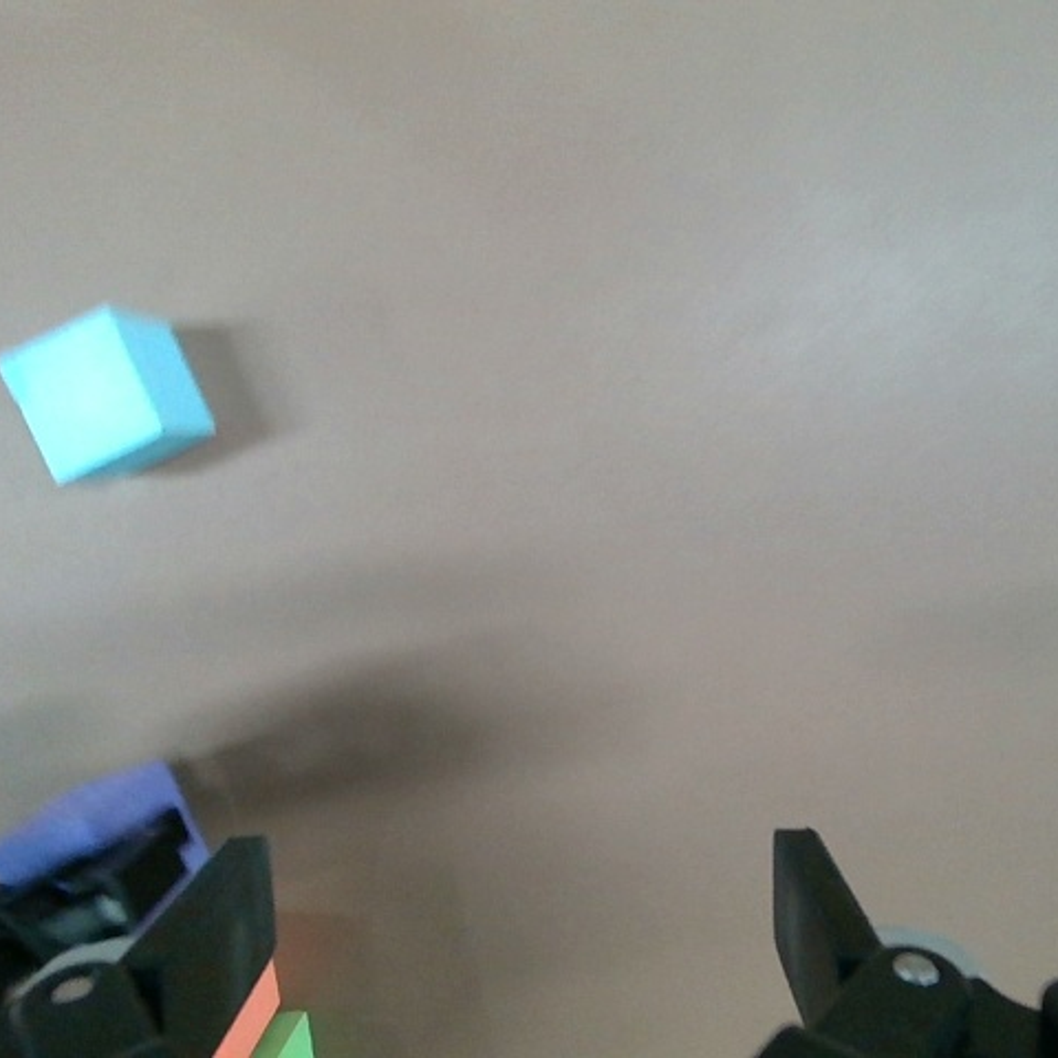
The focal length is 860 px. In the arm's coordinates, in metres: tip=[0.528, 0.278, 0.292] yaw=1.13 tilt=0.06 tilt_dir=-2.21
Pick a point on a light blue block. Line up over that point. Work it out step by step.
Light blue block: at (104, 393)
Spot straight below the gripper: (592, 588)
Error right in the picture ≈ -0.217 m
Error up in the picture ≈ 0.102 m
Picture right, in the arm's axes = (cos(yaw), sin(yaw)) = (cos(1.13), sin(1.13)) = (0.427, 0.904)
Picture up, in the arm's axes = (-sin(yaw), cos(yaw)) = (-0.904, 0.427)
Move = error right · picture right + error up · picture up = -0.217 · (0.427, 0.904) + 0.102 · (-0.904, 0.427) = (-0.185, -0.153) m
New position = tip + move = (0.528, 0.278) + (-0.185, -0.153) = (0.343, 0.125) m
Distance to move = √((-0.185)² + (-0.153)²) = 0.240 m
Lined up before moving (within 0.02 m)? 0.240 ≥ 0.02, so no
